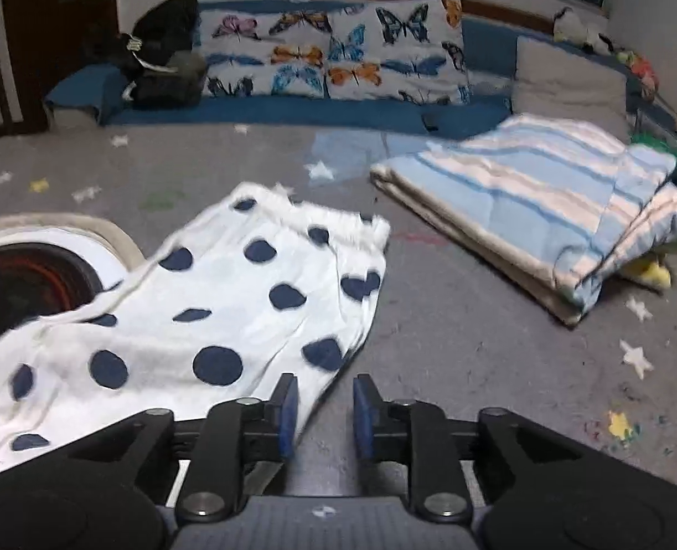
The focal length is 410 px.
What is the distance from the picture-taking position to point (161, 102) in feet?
4.244

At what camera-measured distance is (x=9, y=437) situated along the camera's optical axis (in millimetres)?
129

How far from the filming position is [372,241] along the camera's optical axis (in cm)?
27.0

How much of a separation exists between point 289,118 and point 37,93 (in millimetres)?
2029

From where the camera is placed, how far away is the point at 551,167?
0.918ft

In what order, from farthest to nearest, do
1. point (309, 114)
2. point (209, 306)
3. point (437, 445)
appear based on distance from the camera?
1. point (309, 114)
2. point (209, 306)
3. point (437, 445)

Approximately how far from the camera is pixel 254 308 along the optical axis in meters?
0.219

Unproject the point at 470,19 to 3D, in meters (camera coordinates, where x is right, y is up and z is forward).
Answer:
(0.596, 1.136, 1.520)

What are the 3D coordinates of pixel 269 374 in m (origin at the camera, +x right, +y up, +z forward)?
(-0.028, -0.041, 0.166)

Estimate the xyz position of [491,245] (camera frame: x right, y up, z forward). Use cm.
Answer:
(10.0, 2.0, 25.8)

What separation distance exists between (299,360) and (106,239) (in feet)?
0.626

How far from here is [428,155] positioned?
1.130ft

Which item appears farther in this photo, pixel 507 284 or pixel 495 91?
pixel 495 91

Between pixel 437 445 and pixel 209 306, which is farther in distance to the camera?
pixel 209 306

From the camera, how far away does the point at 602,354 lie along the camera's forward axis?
0.217 meters

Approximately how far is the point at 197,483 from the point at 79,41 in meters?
2.718

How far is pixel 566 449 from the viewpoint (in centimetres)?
6.8

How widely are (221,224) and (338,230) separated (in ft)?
0.258

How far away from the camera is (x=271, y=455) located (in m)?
0.086

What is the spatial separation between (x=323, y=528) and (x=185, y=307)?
185 mm

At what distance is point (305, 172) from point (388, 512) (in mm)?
321

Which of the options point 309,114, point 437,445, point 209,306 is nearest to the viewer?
point 437,445

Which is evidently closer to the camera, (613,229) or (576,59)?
(613,229)
